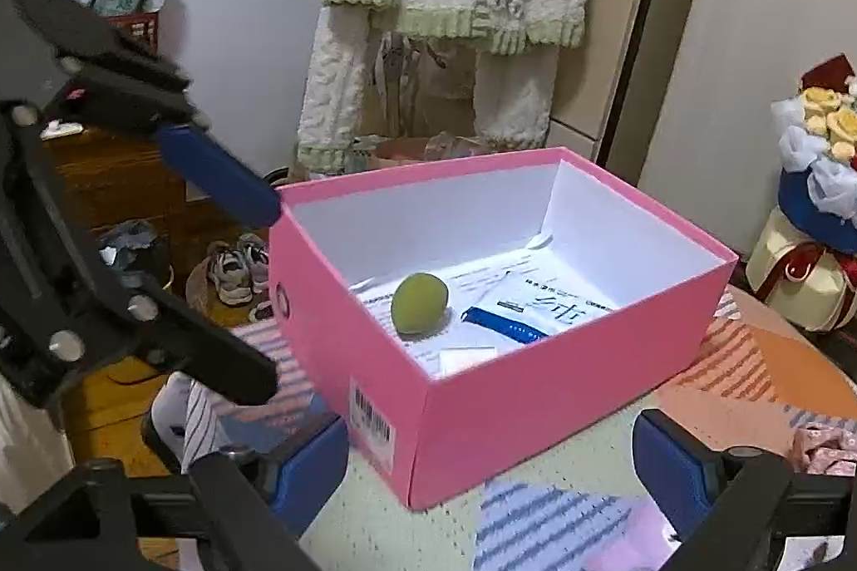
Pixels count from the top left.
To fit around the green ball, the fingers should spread 43 millimeters.
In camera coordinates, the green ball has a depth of 454 millimeters.
